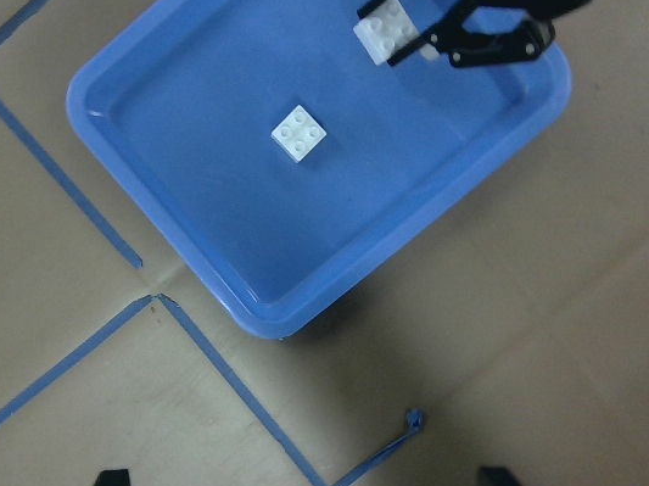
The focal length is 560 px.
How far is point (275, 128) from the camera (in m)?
0.470
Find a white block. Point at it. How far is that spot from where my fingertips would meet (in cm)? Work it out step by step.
Where the fingertips would meet: at (306, 473), depth ≈ 16.0 cm
White block: at (298, 134), depth ≈ 45.7 cm
Ahead = object depth - fingertip depth = 45.7 - 16.0 = 29.7 cm
Right of the fingertips ≈ 1.6 cm
Down from the fingertips ≈ -16.7 cm
Straight-line distance = √(ahead² + right² + down²) = √(29.7² + 1.6² + (-16.7)²) = 34.1 cm
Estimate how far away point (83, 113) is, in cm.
43.9
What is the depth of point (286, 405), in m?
0.502
